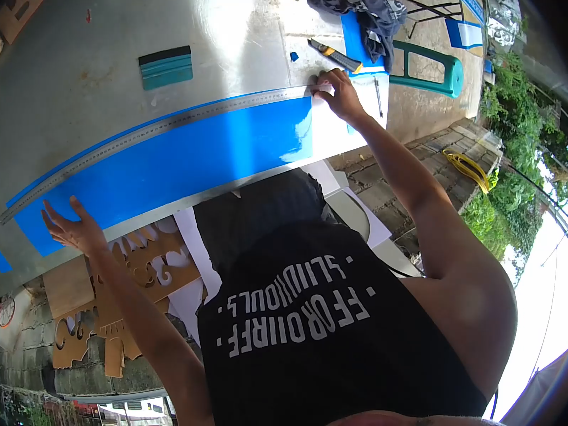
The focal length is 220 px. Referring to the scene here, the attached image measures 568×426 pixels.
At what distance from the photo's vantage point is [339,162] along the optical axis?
1777mm

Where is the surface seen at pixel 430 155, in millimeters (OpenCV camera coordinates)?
(1637, -619, 1945)

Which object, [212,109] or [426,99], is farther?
[426,99]

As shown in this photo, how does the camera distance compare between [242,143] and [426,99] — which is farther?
[426,99]

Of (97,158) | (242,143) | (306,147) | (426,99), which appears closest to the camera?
(97,158)

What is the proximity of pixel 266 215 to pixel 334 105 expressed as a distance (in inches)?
12.31

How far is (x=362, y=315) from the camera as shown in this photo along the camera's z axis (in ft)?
0.630

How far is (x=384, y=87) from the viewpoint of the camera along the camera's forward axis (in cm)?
56.4

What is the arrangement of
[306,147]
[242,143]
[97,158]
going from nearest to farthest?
1. [97,158]
2. [242,143]
3. [306,147]

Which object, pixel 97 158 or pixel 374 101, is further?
pixel 374 101

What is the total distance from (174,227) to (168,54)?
1.078 metres

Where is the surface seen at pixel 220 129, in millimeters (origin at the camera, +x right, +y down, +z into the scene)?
(-132, -178, 422)

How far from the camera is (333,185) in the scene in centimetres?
135.6

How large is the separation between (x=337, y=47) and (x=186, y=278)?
116.7cm

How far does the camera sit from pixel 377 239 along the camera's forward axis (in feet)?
3.818

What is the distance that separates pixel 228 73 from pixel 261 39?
0.104 metres

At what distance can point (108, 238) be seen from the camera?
16.32 inches

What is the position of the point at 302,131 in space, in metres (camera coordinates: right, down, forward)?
(0.052, -0.214, 0.544)

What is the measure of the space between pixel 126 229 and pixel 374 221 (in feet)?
3.988

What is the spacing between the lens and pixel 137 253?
1090 mm

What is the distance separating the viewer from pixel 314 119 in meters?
0.569

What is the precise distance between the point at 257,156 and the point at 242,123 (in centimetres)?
9.7

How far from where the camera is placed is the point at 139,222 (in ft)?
1.450
